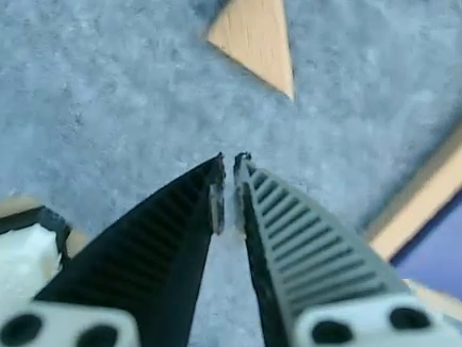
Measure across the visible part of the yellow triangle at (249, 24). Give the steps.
True size ≈ 2.3 cm
Endpoints: (209, 30), (286, 20)
Apparent size = sqrt((286 - 209)^2 + (30 - 20)^2) = 78 px
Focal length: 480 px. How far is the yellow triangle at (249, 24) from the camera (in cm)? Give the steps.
Depth = focal length * true size / apparent size = 480 * 2.3 / 78 = 14.2 cm
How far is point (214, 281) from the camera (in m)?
0.211
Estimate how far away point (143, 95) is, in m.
0.170
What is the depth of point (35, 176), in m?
0.191
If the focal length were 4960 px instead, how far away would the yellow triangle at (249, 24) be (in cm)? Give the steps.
Depth = focal length * true size / apparent size = 4960 * 2.3 / 78 = 146.3 cm
